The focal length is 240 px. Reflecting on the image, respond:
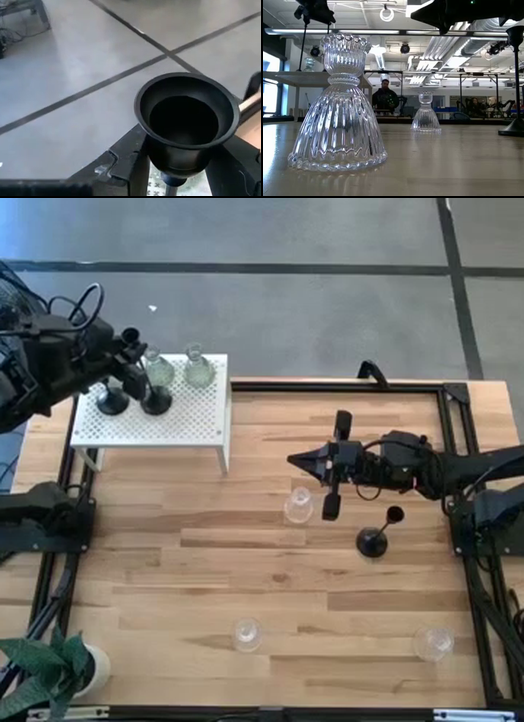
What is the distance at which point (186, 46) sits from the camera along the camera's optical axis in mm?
2472

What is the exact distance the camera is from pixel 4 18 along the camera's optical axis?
311.0 cm

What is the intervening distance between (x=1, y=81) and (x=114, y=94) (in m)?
1.072

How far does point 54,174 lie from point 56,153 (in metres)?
0.164

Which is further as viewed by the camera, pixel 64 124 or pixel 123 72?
pixel 123 72

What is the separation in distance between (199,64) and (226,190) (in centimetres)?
228.0

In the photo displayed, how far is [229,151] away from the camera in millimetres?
72

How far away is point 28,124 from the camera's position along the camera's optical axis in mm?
1852

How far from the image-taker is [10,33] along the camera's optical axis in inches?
114.48

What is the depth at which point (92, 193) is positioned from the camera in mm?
37

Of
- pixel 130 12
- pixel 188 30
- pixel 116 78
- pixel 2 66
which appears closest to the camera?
pixel 116 78

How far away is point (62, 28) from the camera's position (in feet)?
9.721

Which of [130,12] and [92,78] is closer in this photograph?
[92,78]

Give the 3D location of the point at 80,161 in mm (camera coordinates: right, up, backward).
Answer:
(-313, -405, -1571)

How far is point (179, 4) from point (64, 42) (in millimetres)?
1691

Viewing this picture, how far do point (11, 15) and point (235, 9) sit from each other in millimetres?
3000

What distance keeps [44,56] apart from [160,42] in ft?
3.999

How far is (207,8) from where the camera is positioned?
312.6 cm

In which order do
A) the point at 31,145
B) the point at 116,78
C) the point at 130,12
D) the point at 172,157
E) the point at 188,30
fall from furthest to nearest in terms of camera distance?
the point at 130,12 → the point at 188,30 → the point at 116,78 → the point at 31,145 → the point at 172,157

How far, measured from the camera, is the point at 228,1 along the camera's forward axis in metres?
3.237

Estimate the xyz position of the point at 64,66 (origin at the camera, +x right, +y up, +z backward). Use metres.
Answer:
(-0.627, 0.307, -2.374)

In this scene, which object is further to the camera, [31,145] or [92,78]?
[92,78]

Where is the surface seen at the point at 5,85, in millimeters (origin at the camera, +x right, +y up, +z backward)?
(-1102, 112, -2224)
